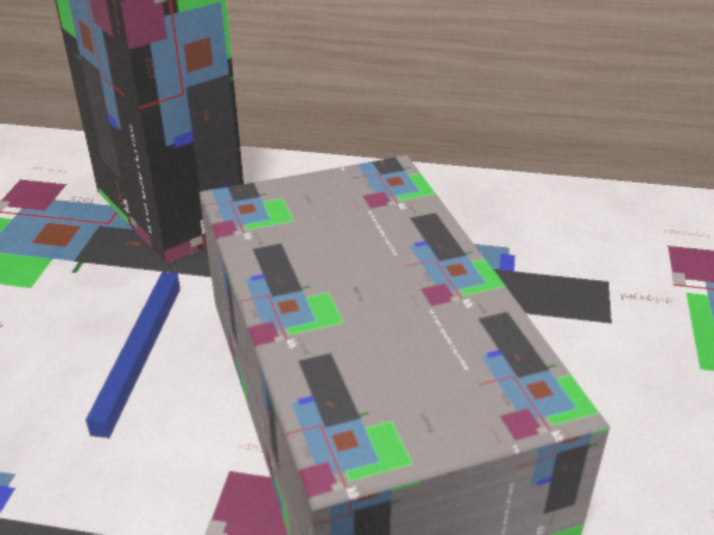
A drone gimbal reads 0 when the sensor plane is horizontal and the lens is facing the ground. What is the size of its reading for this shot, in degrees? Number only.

52

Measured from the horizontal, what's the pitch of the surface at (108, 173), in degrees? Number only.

90

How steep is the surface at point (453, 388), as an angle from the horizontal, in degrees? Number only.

0

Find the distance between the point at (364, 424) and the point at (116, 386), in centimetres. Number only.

12.9

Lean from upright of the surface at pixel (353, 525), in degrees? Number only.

0

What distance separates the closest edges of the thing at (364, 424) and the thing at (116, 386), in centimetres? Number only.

1.9

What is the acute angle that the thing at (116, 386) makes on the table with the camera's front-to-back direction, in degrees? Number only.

8

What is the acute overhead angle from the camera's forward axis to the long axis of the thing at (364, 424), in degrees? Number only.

19

